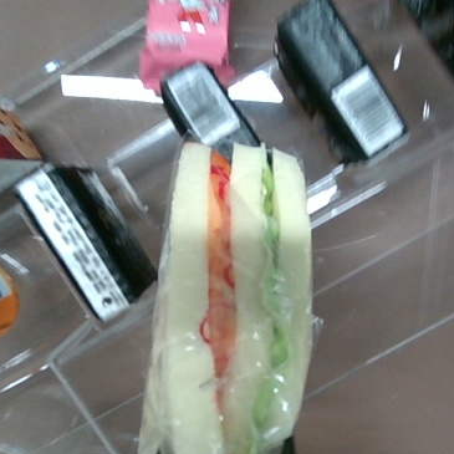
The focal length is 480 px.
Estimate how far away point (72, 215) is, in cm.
22.2
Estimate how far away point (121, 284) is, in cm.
22.9
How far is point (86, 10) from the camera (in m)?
0.33
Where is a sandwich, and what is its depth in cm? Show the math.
Location: (231, 315)
Endpoints: (152, 353), (306, 371)
Size in pixels = √((306 − 152)² + (371 − 353)²) = 155 px
Real size ≈ 4.2 cm
Depth = focal length × real size / size in pixels = 480 × 4.2 / 155 = 13.0 cm
